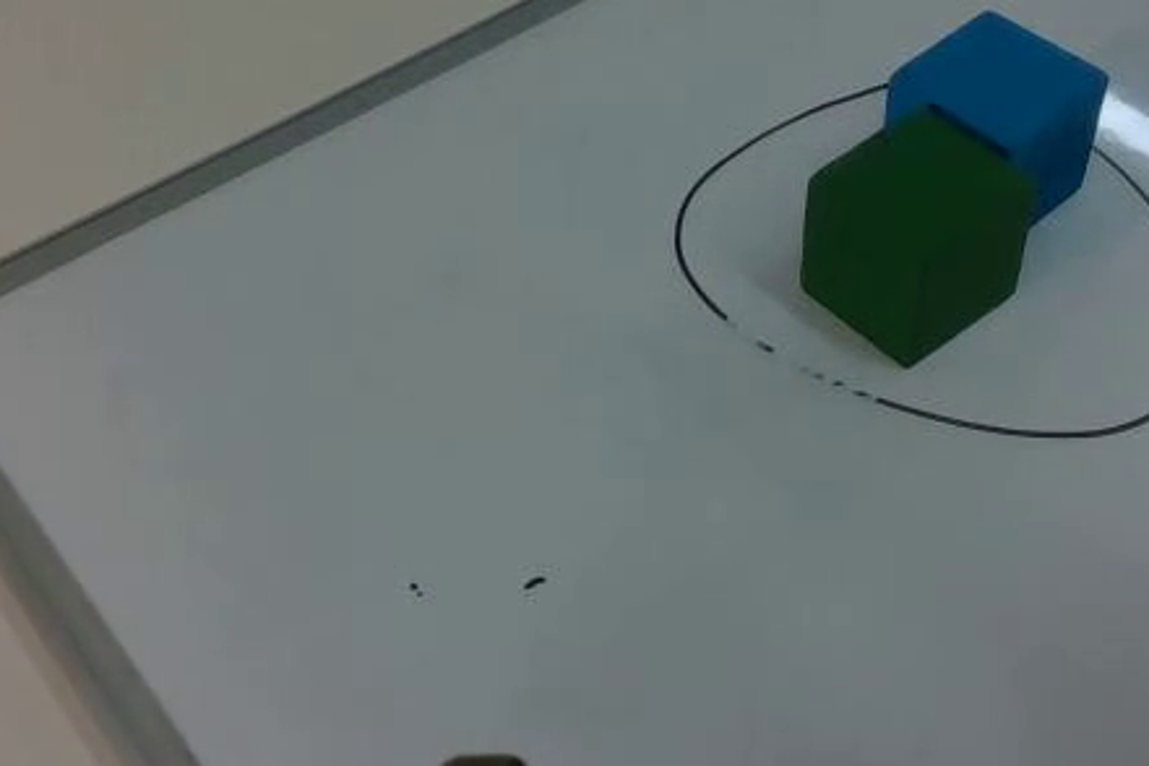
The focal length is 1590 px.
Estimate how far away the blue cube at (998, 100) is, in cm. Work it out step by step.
Physical size: about 6.5 cm
Opposite edges: (923, 53), (1088, 157)
Size in pixels = sqrt((1088 - 923)^2 + (157 - 53)^2) = 195 px
Distance from the camera = focal length * physical size / size in pixels = 1590 * 6.5 / 195 = 53.0 cm
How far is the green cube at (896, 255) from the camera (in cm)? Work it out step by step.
Physical size: about 6.8 cm
Opposite edges: (845, 322), (981, 144)
Size in pixels = sqrt((981 - 845)^2 + (322 - 144)^2) = 224 px
Distance from the camera = focal length * physical size / size in pixels = 1590 * 6.8 / 224 = 48.3 cm
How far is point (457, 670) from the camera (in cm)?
44.5
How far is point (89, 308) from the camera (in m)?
0.55
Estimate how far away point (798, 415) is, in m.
0.49
